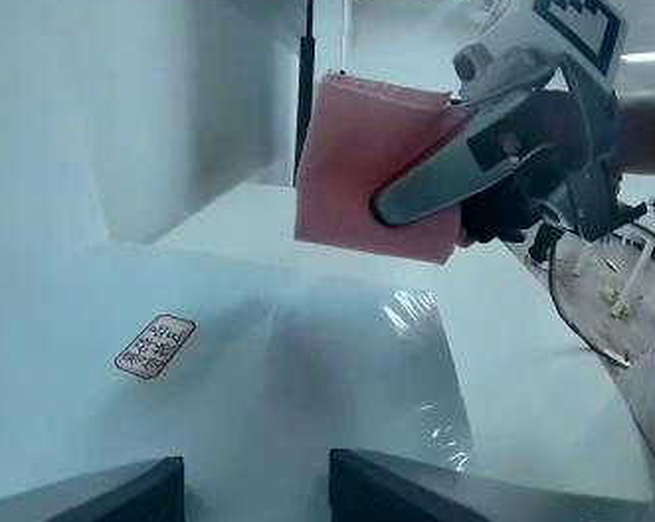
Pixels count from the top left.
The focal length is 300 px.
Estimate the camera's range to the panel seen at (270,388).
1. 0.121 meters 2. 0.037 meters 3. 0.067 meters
1
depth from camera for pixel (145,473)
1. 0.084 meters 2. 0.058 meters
2
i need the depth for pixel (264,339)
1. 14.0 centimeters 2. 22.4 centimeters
1
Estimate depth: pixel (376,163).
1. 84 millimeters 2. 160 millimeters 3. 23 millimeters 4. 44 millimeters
2
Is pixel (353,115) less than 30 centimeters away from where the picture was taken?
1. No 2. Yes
2
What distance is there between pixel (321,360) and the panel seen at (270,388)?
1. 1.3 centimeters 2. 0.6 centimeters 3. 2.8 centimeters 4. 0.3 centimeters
3
